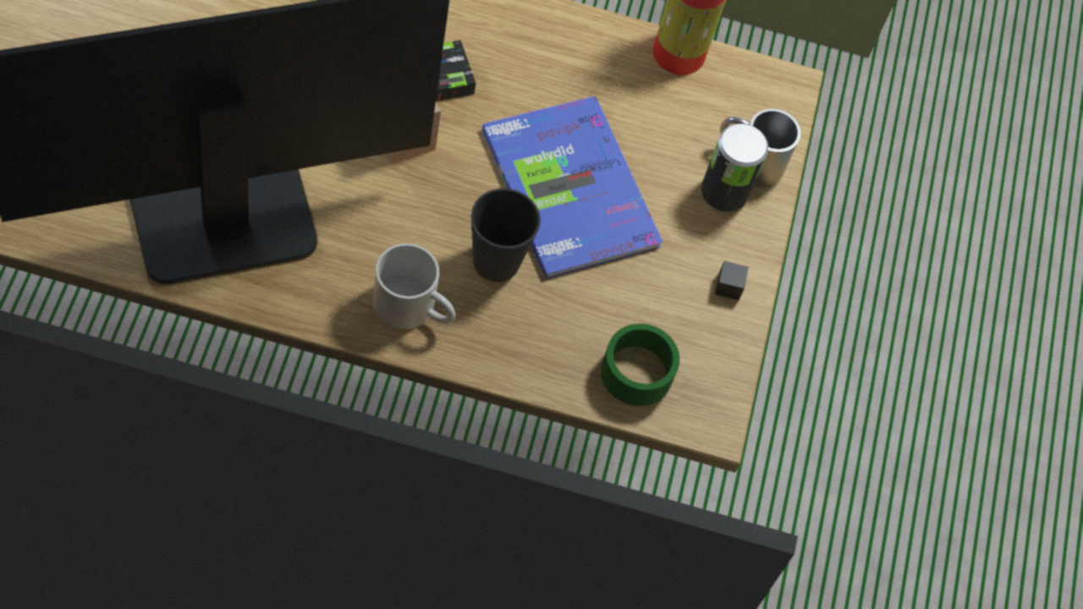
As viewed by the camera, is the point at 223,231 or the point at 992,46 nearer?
the point at 223,231

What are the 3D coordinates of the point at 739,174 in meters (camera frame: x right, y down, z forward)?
(0.258, -0.169, 2.413)

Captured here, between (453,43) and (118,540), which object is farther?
(453,43)

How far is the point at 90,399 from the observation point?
188.4cm

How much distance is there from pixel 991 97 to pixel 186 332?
5.568 ft

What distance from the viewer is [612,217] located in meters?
2.46

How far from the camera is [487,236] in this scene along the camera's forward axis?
2.41 metres

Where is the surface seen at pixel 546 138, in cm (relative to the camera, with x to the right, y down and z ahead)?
(0.7, -22.4, 250.2)

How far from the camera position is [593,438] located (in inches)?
130.89

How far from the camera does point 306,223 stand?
2.40 m

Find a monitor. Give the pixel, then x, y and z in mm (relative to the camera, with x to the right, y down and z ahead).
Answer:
(217,123), at (-376, -210, 2155)

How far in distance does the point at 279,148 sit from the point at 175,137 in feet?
0.46

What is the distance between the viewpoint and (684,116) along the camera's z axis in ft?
8.42

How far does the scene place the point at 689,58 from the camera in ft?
8.42

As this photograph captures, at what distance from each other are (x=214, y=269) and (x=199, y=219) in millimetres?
76

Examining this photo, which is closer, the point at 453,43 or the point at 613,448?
the point at 453,43

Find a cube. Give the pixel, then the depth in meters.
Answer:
(731, 280), 2.410 meters

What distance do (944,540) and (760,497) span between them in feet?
1.11

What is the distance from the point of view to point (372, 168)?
246.1 centimetres
